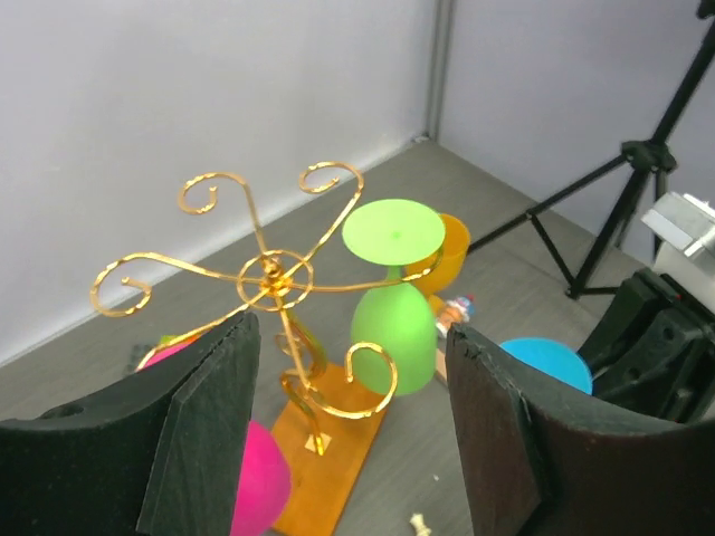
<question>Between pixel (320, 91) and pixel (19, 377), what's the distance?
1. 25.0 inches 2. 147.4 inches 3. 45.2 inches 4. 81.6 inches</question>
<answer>1</answer>
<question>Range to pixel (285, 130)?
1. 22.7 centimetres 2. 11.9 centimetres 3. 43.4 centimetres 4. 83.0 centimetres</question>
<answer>4</answer>
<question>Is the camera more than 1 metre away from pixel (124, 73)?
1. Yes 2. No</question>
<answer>2</answer>
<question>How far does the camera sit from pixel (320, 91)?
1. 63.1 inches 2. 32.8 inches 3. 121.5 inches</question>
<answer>2</answer>
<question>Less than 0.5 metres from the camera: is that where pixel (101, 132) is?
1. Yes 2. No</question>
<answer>2</answer>
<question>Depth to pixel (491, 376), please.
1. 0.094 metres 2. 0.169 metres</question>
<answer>1</answer>
